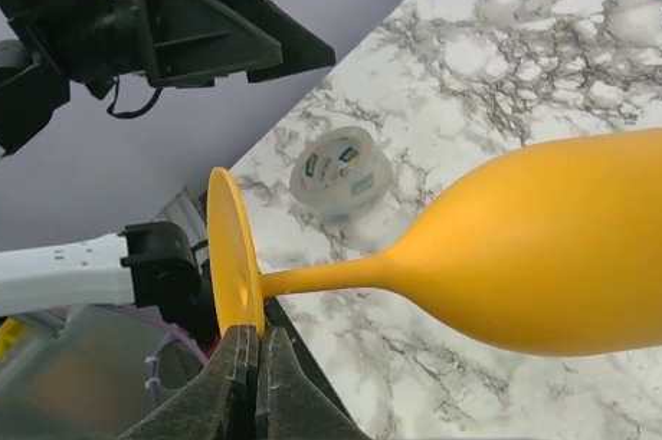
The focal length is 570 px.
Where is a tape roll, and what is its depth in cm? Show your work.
Position in the image: (344, 190)
Endpoints: (310, 206), (373, 143)
Size in pixels = sqrt((373 - 310)^2 + (206 - 143)^2) = 89 px
Actual size ≈ 9.5 cm
Distance = focal length * actual size / size in pixels = 570 * 9.5 / 89 = 60.8 cm
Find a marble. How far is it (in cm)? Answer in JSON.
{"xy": [533, 39], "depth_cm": 60.7}
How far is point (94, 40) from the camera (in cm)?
40.9
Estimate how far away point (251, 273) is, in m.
0.156
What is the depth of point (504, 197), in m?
0.175
